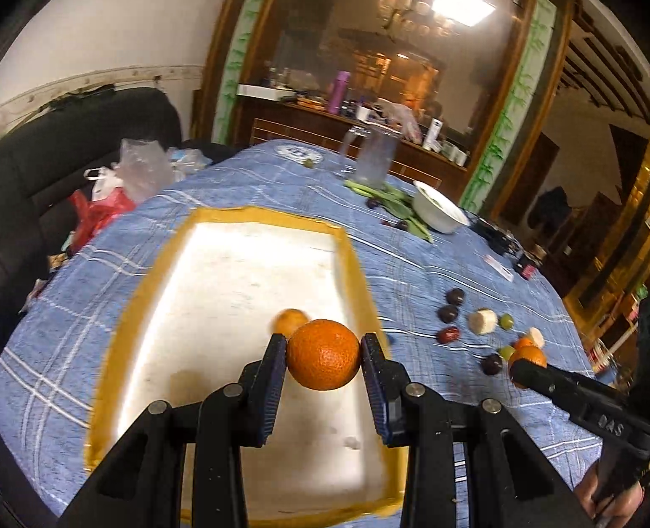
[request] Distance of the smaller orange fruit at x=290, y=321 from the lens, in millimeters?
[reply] 202 millimeters
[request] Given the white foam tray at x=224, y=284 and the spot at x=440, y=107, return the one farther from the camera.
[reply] the spot at x=440, y=107
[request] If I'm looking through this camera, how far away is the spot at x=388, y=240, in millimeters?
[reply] 388 millimeters
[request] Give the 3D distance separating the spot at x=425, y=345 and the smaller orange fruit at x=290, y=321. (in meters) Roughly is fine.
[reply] 0.14 meters
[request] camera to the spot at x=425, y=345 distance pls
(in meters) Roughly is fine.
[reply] 0.24 meters
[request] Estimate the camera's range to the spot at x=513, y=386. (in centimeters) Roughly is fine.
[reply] 24 centimeters
